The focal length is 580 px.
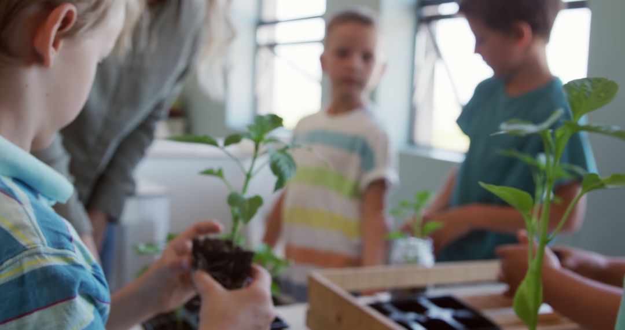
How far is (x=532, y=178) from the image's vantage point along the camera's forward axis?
1.23 metres

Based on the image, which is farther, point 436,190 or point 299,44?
point 299,44

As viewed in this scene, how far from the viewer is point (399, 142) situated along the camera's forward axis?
3.69 meters

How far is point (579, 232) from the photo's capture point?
129 centimetres

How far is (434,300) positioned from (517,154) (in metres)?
0.29

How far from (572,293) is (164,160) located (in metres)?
2.57

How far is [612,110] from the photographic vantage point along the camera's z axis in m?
0.74

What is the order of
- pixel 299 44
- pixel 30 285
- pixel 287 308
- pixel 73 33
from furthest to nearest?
pixel 299 44 > pixel 287 308 > pixel 73 33 > pixel 30 285

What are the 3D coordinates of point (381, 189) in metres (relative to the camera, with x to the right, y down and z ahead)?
(0.19, 0.07, 1.58)

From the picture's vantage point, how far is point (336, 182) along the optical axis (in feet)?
5.39

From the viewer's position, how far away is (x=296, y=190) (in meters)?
1.71

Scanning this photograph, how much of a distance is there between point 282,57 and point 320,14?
888 mm

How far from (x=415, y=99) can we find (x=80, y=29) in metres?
3.24

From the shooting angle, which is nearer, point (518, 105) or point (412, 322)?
point (412, 322)

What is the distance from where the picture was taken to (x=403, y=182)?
3.48m

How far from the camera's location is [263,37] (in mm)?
5688

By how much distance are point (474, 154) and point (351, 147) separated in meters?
0.38

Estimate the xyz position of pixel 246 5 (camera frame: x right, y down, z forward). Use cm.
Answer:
(-64, -155, 569)

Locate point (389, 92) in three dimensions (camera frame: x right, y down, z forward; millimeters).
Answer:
(484, -454, 3689)

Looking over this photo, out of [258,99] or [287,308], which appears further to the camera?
[258,99]

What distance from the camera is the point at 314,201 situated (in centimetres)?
168

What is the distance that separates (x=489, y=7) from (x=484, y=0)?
2 centimetres

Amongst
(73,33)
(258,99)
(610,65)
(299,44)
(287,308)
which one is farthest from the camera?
(258,99)
